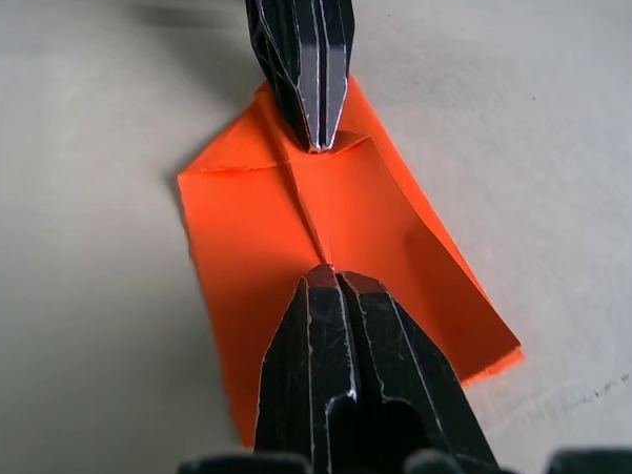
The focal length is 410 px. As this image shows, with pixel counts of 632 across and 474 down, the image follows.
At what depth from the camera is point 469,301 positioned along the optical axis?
11.0 cm

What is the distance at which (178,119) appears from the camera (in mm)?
120

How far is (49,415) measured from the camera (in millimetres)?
76

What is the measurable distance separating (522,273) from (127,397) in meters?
0.106

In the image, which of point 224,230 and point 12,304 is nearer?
point 12,304

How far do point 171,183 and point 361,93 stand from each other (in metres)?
0.075

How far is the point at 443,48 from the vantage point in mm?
177

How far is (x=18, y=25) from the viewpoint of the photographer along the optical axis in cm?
12.5

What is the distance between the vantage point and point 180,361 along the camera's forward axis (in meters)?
0.086

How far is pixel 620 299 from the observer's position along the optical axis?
0.123 meters

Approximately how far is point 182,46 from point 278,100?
4.3cm

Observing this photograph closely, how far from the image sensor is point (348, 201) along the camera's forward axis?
122 mm

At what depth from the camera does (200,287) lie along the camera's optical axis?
9.6cm

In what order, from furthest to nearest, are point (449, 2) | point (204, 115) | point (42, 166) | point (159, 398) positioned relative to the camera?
point (449, 2)
point (204, 115)
point (42, 166)
point (159, 398)

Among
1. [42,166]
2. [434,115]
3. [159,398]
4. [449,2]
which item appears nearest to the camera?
[159,398]

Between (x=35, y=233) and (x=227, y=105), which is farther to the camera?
(x=227, y=105)

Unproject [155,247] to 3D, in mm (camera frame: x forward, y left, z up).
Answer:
(98, 39, -3)

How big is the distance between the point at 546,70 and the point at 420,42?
2.48 inches

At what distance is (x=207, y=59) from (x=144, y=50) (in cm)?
2.0

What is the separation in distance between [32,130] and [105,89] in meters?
0.024

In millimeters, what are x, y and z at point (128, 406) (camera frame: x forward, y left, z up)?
(80, 37, -33)

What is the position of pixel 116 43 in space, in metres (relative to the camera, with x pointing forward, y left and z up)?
(0.131, 0.065, 0.063)

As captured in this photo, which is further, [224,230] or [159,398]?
[224,230]
